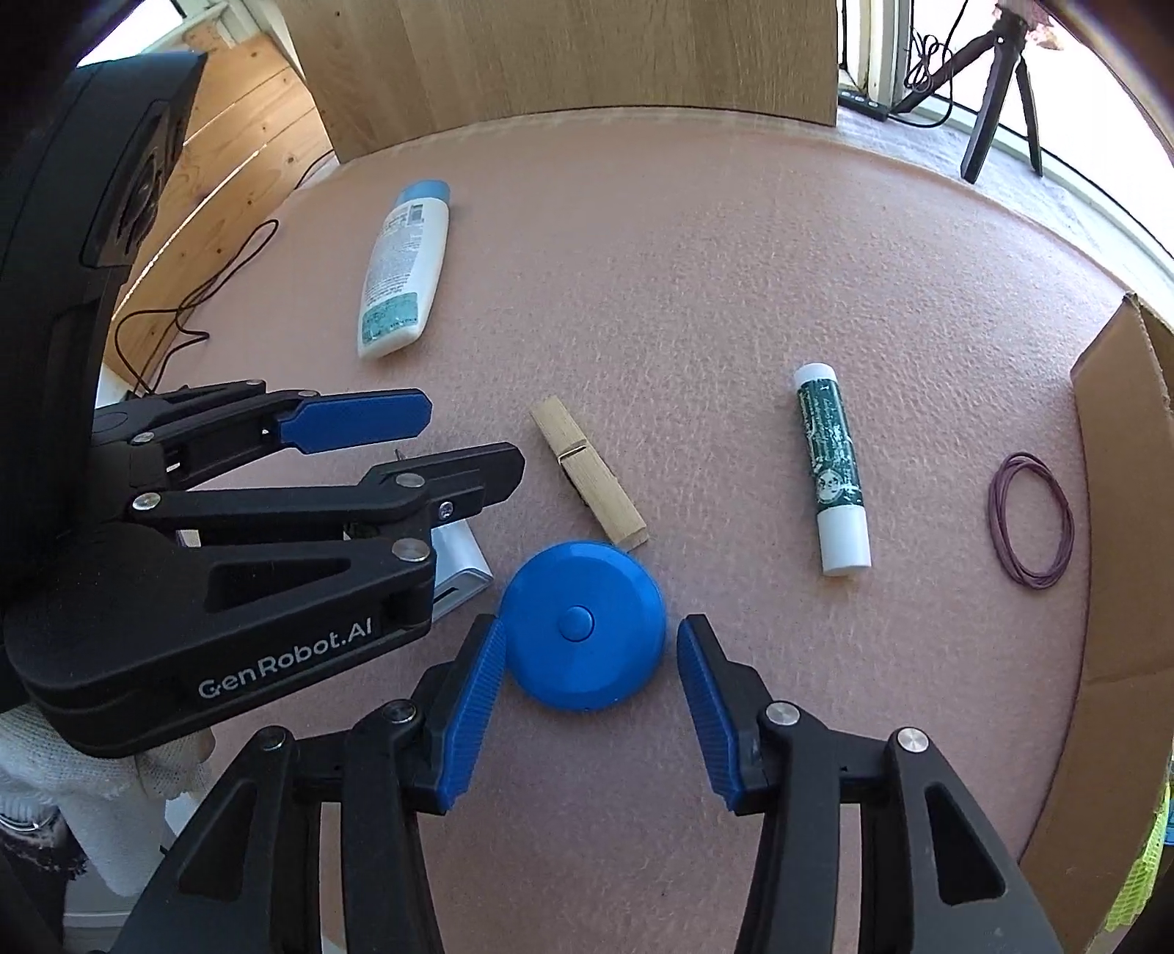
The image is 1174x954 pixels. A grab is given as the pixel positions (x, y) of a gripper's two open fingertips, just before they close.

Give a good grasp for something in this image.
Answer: [[776, 473], [877, 470]]

